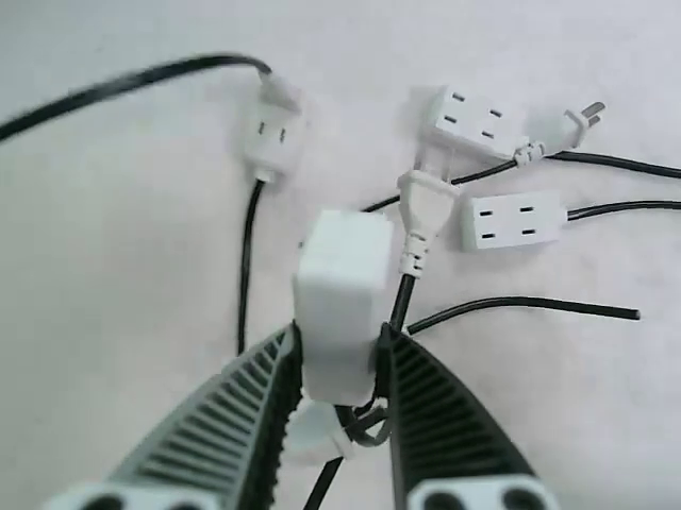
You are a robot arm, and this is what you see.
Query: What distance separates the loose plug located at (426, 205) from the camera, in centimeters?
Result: Looks like 20 centimeters.
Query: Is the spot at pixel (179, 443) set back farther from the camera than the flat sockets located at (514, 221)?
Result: No
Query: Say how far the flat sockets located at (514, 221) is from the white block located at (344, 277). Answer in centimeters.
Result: It's about 18 centimeters.
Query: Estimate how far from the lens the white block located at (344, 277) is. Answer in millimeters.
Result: Close to 107 millimeters.
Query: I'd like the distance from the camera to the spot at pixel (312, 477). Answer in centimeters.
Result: That's 28 centimeters.
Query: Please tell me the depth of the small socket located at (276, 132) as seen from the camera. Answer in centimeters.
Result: I'd say 27 centimeters.
